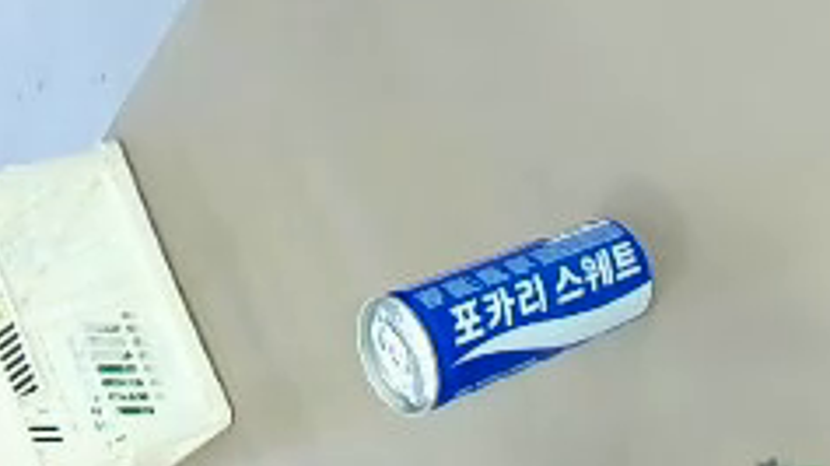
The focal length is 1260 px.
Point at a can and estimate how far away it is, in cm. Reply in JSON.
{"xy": [509, 317], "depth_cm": 52.1}
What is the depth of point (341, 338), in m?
0.810
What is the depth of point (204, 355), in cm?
97.1
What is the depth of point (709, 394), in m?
0.568
